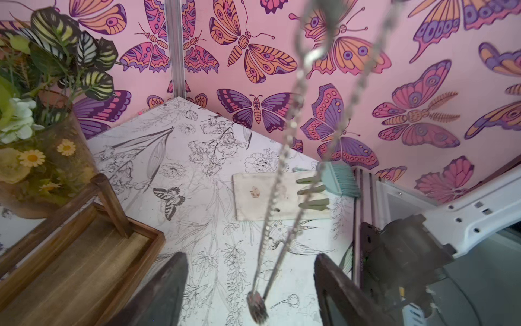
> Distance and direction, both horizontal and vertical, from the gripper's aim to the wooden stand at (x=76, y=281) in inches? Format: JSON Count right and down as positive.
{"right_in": -10.8, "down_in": 7.9}
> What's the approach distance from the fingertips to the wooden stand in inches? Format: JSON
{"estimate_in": 4.4}
